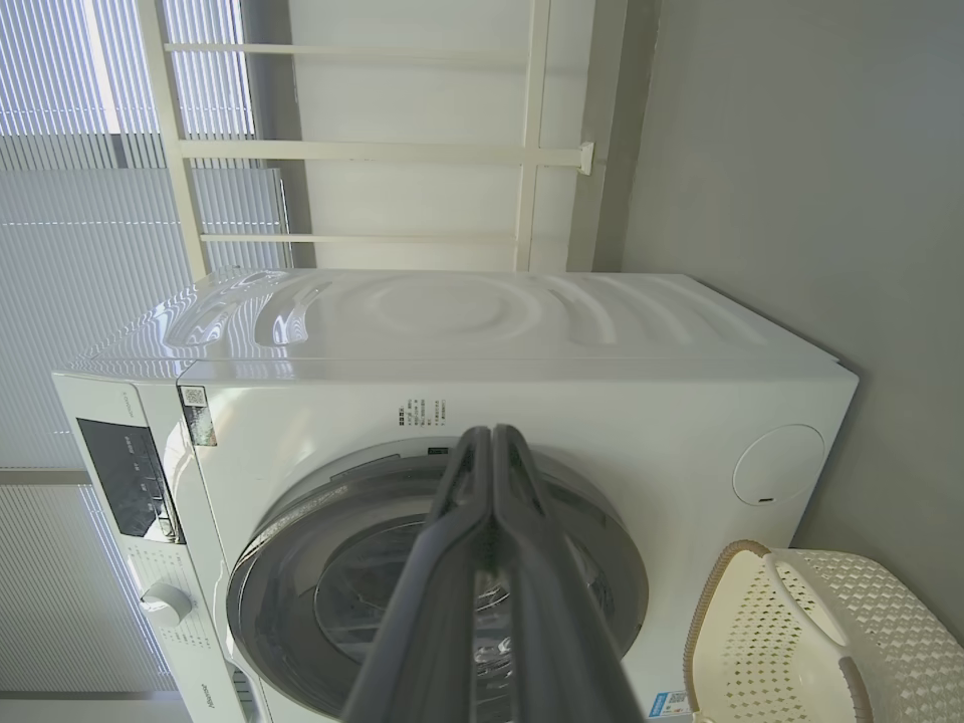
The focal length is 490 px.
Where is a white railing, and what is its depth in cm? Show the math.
Location: (528, 157)
Opposite edges: (162, 139), (539, 130)
Apparent size = √((539 − 162)² + (139 − 130)²) = 377 px
True size ≈ 77.9 cm
Depth = focal length × true size / apparent size = 490 × 77.9 / 377 = 101.2 cm
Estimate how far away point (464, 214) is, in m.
1.194
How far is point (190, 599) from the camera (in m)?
0.496
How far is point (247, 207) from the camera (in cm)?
112.5
